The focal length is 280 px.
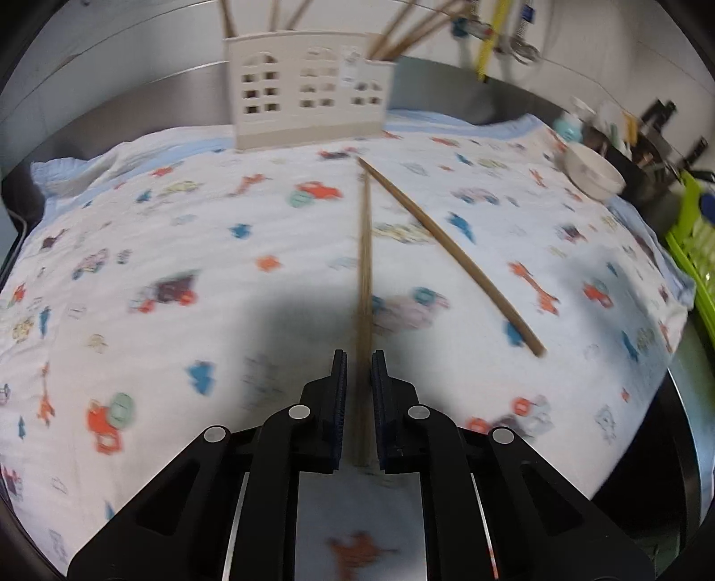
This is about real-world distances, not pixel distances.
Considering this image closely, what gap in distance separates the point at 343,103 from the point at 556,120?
45.2 cm

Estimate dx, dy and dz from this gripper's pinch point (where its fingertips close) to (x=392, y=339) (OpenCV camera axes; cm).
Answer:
(1.7, -0.8, 1.4)

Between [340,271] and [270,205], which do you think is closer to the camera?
[340,271]

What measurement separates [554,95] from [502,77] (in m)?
0.142

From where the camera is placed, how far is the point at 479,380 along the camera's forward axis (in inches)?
5.22

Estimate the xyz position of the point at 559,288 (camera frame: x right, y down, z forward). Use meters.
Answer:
(0.163, 0.000, 0.182)

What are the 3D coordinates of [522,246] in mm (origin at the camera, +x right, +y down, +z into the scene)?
(142, -37, 209)

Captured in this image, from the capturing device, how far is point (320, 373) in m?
0.129

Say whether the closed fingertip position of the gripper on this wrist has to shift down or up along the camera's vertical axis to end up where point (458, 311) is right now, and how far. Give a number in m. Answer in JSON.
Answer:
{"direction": "up", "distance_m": 0.021}

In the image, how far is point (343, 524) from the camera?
0.085m

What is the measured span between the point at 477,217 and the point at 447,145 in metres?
0.173

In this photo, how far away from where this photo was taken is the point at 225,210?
7.87 inches

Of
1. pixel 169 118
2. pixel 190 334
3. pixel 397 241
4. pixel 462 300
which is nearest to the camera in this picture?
pixel 190 334

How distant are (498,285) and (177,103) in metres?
0.428

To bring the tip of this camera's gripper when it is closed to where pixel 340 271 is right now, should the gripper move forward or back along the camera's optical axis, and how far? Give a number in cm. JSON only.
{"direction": "forward", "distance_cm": 4.0}

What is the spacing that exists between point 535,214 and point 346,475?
29.7cm

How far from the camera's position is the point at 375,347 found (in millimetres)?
141

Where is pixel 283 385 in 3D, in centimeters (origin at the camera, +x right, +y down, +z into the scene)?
(-3.7, 4.6, 12.3)

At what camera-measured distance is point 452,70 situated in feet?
1.179

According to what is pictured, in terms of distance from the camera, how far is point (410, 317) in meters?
0.154

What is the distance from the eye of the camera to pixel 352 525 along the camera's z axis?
0.085 meters

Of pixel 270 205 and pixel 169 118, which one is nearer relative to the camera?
pixel 270 205

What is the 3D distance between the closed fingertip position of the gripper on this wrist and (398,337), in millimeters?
27

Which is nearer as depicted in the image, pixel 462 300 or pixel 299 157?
pixel 462 300

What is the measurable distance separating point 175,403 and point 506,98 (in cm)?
70.1

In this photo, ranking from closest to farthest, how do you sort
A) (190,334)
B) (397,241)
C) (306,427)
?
1. (306,427)
2. (190,334)
3. (397,241)

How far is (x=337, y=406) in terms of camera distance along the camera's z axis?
0.277 feet
